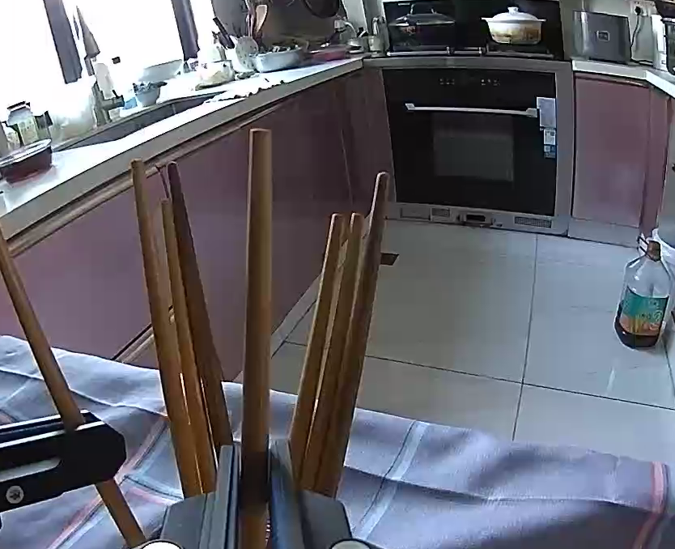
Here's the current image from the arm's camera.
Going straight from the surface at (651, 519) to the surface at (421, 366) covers 1.28 meters.
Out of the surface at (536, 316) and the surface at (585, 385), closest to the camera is the surface at (585, 385).
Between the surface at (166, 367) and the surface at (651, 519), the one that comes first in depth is the surface at (166, 367).
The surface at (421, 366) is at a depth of 1.48 meters.
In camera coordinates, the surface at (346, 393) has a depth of 0.16 meters.
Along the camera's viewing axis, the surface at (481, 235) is 2.23 meters out.
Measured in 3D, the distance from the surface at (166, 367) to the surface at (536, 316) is 1.68 meters.
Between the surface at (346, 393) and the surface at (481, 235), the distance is 2.19 meters.
